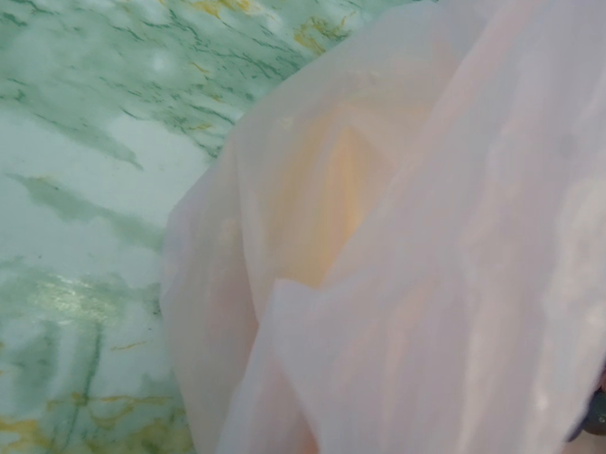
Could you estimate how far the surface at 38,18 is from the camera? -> 14 centimetres
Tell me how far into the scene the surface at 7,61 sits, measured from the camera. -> 14 centimetres
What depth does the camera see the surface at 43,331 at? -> 13 centimetres
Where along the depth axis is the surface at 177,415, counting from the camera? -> 13 centimetres
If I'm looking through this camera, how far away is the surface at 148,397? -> 13 centimetres
